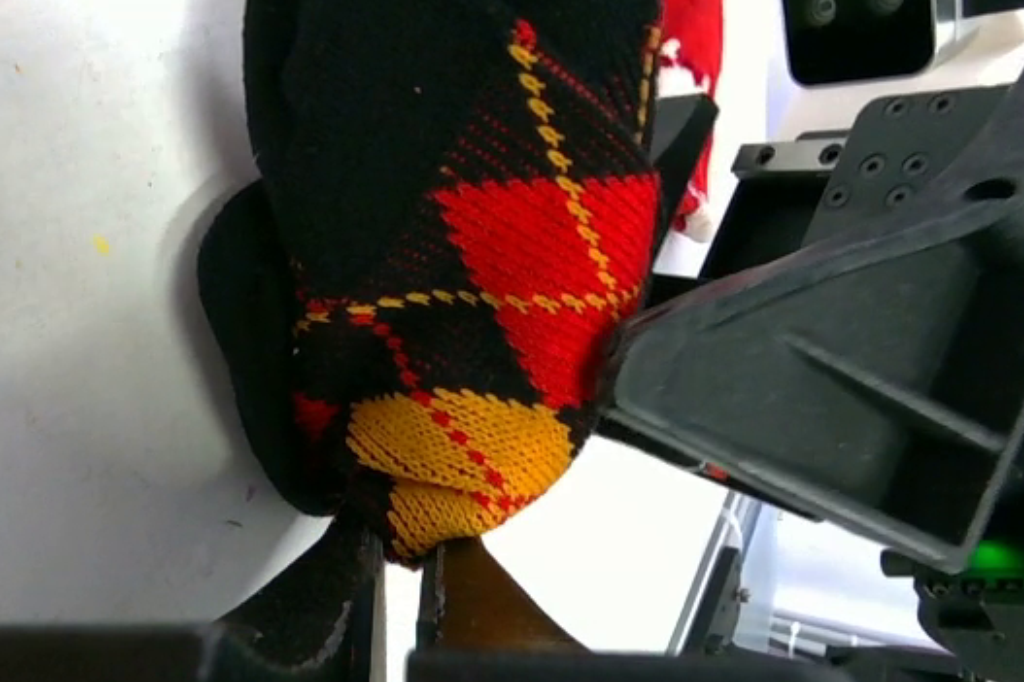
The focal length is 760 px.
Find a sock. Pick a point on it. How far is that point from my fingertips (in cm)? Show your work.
Where the fingertips would meet: at (417, 495), depth ≈ 14.9 cm
Sock: at (447, 84), depth ≈ 10.3 cm
Ahead = object depth - fingertip depth = 10.3 - 14.9 = -4.6 cm
Right of the fingertips ≈ 0.6 cm
Down from the fingertips ≈ -6.1 cm
Distance = √(ahead² + right² + down²) = √((-4.6)² + 0.6² + (-6.1)²) = 7.7 cm
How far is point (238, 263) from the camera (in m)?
0.127
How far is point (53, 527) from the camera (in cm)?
11.2
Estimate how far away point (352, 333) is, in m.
0.113
